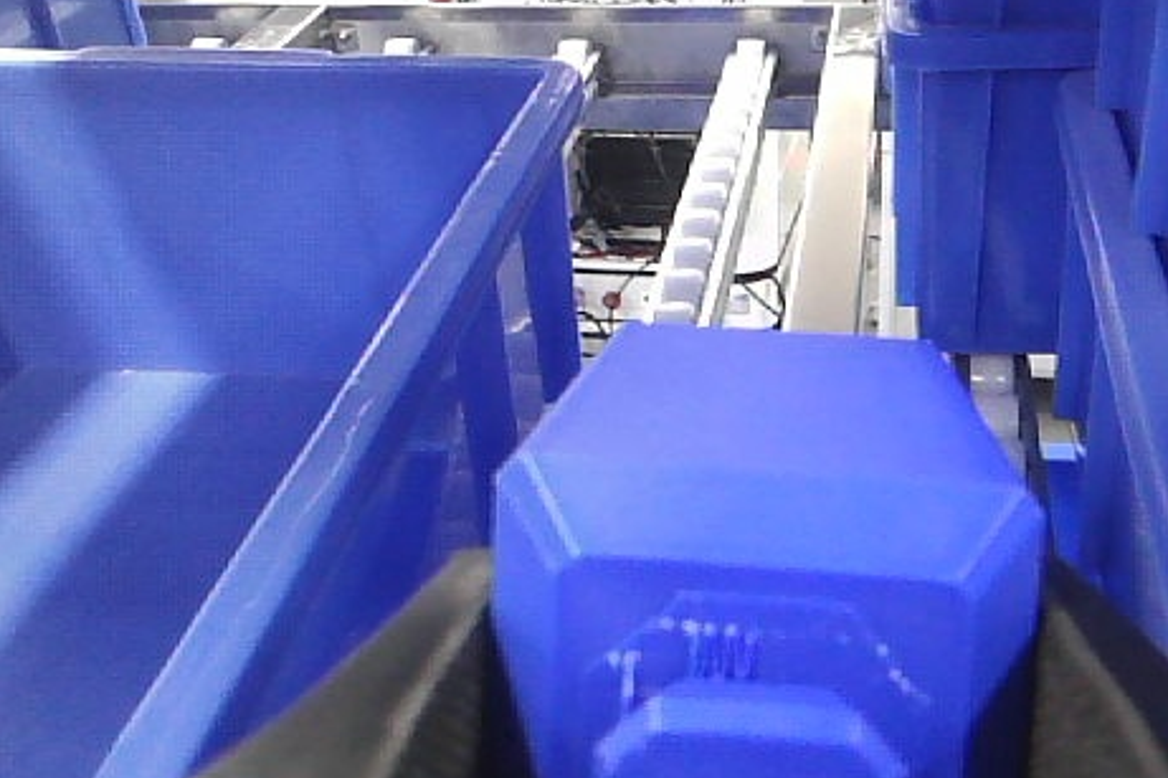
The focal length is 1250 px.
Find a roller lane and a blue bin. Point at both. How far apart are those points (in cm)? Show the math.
Roller lane: pixel (715, 196), depth ≈ 81.0 cm
Blue bin: pixel (234, 396), depth ≈ 62.8 cm
Gap across the image ≈ 26.2 cm
Depth gap = 81.0 − 62.8 = 18.2 cm
Distance = √(gap across the image² + depth gap²) = √(26.2² + 18.2²) = 31.9 cm
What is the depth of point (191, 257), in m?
0.608
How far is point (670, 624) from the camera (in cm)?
9.0
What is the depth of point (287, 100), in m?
0.560
